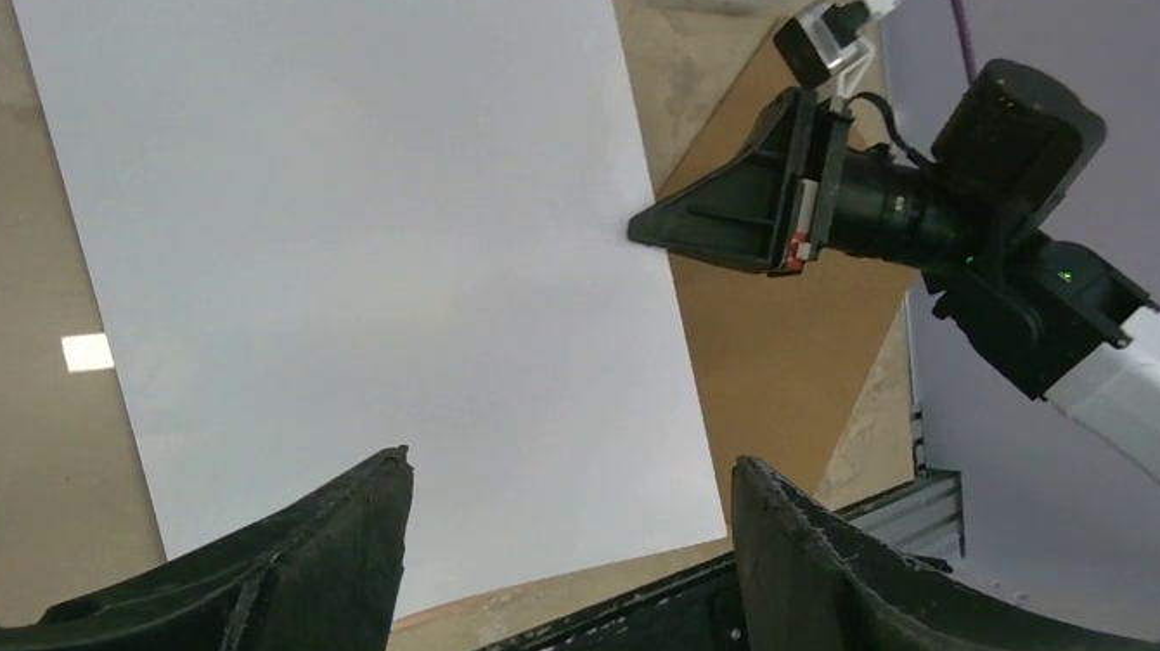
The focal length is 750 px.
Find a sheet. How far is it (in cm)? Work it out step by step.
Position in the image: (338, 92)
Opposite edges: (95, 290), (645, 168)
Size in pixels = √((645 − 95)² + (290 − 168)²) = 563 px
Physical size ≈ 29.5 cm
Distance = focal length × physical size ÷ size in pixels = 750 × 29.5 ÷ 563 = 39.3 cm
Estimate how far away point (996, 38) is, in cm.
75.5
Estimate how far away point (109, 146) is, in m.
0.375
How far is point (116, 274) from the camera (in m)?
0.374
